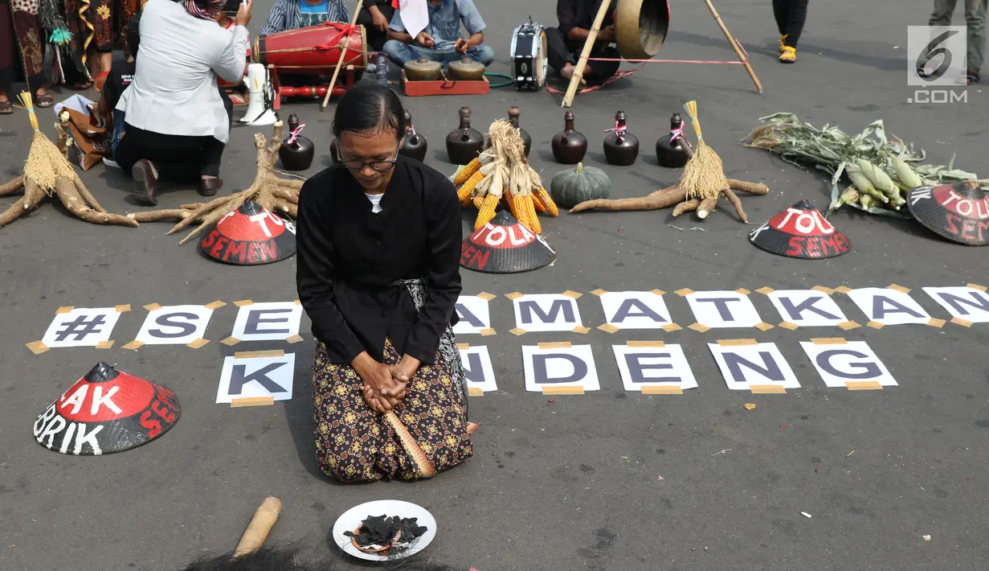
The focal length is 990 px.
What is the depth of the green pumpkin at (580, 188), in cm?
586.7
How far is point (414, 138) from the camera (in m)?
6.40
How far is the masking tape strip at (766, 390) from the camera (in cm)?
394.3
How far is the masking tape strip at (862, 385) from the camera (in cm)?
396.1
